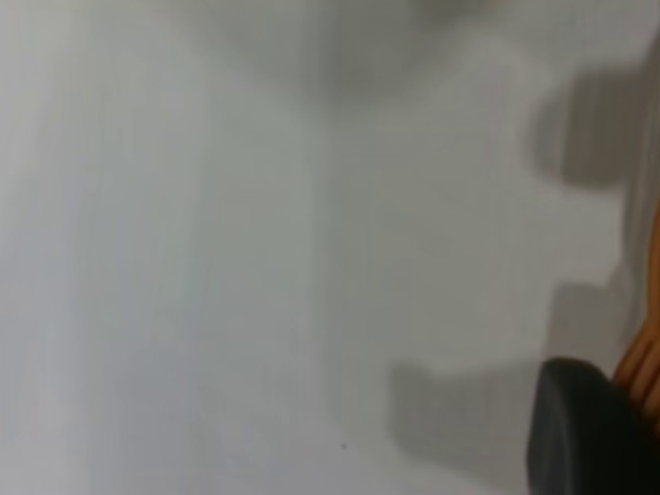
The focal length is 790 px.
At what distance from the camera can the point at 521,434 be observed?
199 millimetres

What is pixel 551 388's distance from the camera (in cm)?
12.3

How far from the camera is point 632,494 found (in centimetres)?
9.2

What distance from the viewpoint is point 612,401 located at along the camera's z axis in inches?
4.60

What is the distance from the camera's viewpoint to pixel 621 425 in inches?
4.30

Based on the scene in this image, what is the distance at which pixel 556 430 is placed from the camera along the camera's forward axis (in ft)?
0.36

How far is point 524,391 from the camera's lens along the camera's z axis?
19.8cm

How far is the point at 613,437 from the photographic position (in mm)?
106

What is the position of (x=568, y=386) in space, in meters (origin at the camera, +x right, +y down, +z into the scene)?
(0.036, 0.021, 0.122)

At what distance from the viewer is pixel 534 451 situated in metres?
0.13
